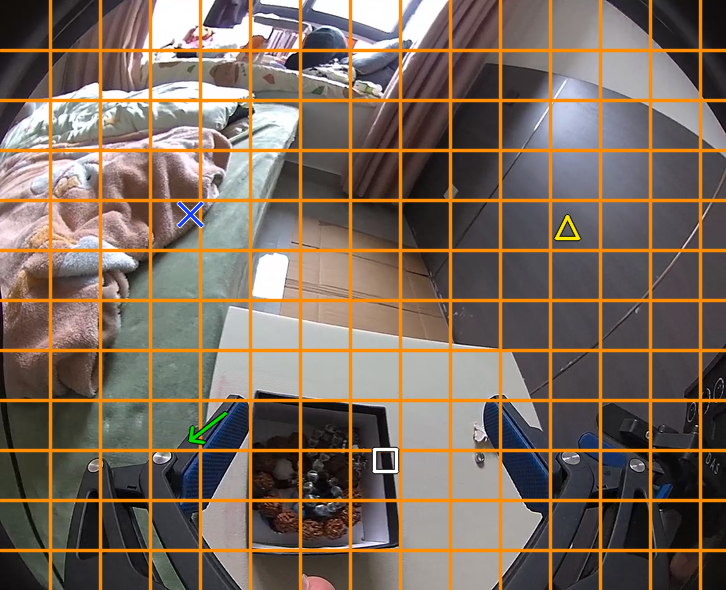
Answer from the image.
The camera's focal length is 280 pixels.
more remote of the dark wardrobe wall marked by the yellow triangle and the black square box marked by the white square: dark wardrobe wall
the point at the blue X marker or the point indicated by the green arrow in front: point indicated by the green arrow
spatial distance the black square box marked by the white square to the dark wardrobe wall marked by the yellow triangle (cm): 83.6
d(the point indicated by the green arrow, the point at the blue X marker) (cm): 35.9
